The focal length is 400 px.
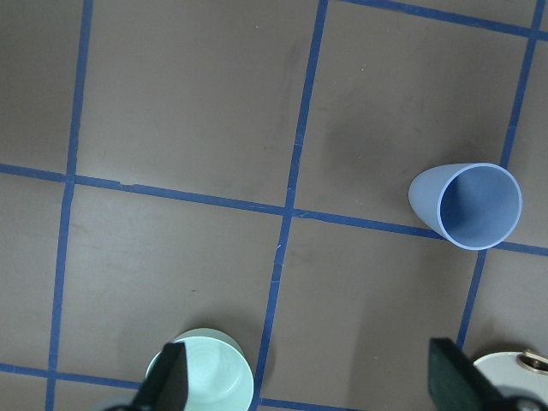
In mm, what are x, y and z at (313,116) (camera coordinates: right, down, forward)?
(43, -100, 437)

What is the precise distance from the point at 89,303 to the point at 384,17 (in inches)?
18.01

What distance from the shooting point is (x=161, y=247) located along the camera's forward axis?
453 mm

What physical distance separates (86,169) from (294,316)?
29.0 centimetres

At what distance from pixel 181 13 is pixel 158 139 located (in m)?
0.134

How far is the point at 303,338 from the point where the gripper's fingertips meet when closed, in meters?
0.333

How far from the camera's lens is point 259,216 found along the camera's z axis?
45.2cm

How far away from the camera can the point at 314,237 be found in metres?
0.459

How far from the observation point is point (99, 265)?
453 millimetres

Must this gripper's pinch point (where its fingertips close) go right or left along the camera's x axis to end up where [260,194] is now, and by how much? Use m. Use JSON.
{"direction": "left", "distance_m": 0.028}

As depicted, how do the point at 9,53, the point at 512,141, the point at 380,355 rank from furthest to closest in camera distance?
1. the point at 380,355
2. the point at 512,141
3. the point at 9,53

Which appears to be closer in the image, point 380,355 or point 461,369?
point 461,369

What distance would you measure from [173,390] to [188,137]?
0.343 m

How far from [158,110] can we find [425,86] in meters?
0.293

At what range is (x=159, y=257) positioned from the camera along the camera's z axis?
0.455 meters

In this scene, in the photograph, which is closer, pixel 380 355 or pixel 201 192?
pixel 201 192

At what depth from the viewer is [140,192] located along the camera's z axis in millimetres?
442

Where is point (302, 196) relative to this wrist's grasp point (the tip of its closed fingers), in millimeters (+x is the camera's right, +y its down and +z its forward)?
(19, -70, 290)

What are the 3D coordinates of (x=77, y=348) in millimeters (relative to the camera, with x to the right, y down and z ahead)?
(-232, 166, 466)

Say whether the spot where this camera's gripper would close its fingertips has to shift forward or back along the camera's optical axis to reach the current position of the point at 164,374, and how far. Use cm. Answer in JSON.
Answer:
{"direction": "back", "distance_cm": 3.9}

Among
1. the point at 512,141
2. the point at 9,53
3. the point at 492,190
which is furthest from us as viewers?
the point at 512,141

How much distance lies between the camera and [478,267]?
472 millimetres

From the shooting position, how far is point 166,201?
0.445 m

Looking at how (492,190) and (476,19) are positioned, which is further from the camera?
(476,19)

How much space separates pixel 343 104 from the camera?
1.432 ft

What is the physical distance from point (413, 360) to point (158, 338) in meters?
0.310

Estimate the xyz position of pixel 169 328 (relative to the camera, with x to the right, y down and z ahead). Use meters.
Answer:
(-0.124, 0.143, 0.468)
